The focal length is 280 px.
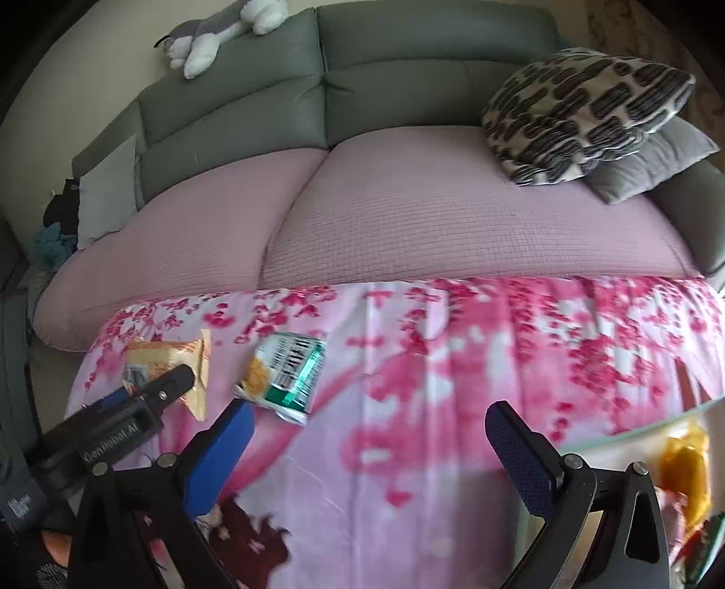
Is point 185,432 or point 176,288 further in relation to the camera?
point 176,288

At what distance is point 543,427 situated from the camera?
0.16m

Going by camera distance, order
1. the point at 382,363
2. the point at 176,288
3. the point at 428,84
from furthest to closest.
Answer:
1. the point at 428,84
2. the point at 176,288
3. the point at 382,363

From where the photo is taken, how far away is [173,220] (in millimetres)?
495

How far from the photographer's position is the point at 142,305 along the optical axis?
0.32m

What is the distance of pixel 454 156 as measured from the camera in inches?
15.63

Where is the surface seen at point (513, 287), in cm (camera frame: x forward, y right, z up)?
(24.2, 14.0, 3.2)

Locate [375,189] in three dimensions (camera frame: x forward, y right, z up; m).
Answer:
(0.373, 0.011, 0.189)

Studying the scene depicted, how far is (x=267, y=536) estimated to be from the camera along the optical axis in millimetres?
143

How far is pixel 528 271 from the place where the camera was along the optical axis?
256 mm

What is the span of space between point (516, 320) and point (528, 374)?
2.03 inches

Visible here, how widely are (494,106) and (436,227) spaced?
362mm

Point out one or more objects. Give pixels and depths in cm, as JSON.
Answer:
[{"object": "green pack", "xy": [286, 378], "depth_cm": 19.2}, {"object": "pink sofa seat", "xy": [363, 218], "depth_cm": 33.7}]

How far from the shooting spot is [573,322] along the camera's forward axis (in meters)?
0.21

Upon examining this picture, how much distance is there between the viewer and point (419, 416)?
186mm

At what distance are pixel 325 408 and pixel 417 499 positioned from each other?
0.09 m

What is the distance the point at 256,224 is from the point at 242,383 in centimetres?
32.3

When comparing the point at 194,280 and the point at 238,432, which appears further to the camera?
the point at 194,280
